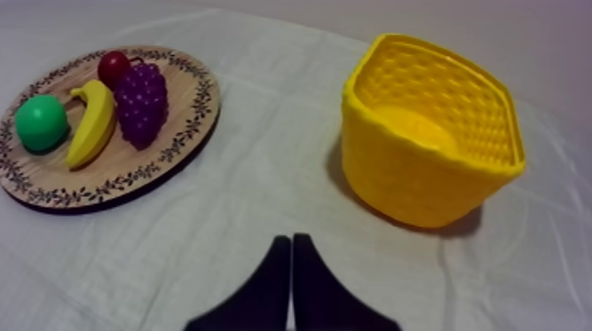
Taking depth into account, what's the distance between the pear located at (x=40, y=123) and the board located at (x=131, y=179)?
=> 5.2 inches
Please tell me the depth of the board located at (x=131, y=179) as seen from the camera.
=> 11.8 inches
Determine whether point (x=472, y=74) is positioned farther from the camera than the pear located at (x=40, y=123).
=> Yes
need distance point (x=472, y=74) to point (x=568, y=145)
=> 12.5 inches
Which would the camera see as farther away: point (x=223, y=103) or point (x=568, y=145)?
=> Point (x=568, y=145)
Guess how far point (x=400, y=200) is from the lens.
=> 11.8 inches
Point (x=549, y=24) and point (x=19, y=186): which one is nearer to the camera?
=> Point (x=19, y=186)
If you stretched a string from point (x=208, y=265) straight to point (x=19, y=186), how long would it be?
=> 8.7 inches
